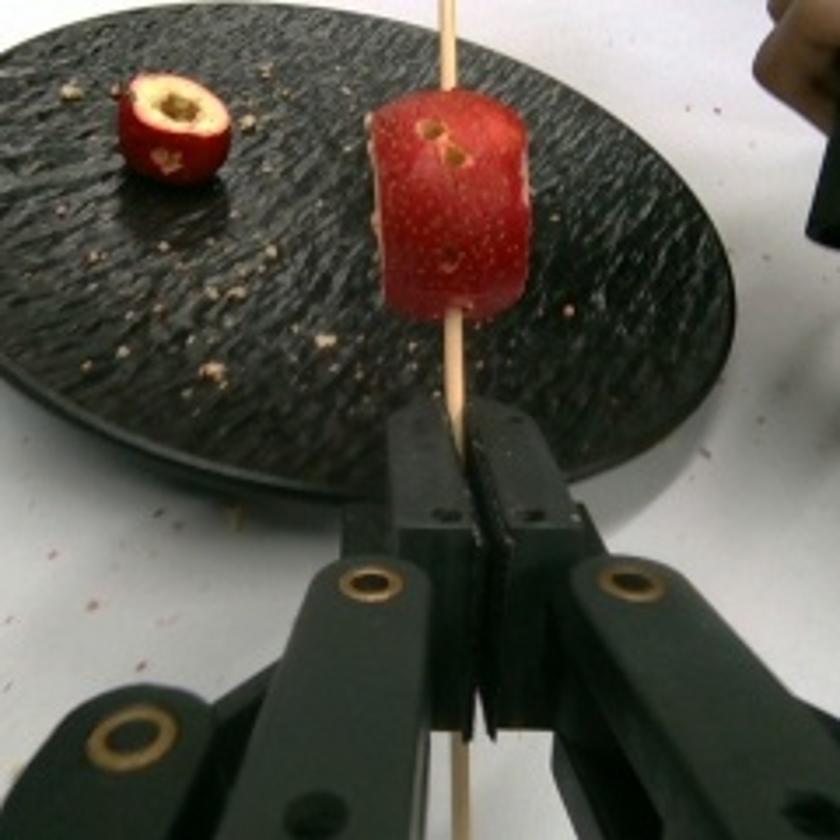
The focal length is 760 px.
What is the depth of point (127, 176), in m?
0.202
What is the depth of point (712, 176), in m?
0.286
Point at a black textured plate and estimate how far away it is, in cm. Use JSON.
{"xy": [124, 288], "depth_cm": 17.2}
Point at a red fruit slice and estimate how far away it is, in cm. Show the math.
Position in the image: (169, 113)
Endpoints: (120, 129), (229, 129)
Size in the image = 229 - 120 = 109 px
Real size ≈ 2.7 cm
Depth = focal length × real size / size in the image = 760 × 2.7 / 109 = 18.8 cm
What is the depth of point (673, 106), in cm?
32.1
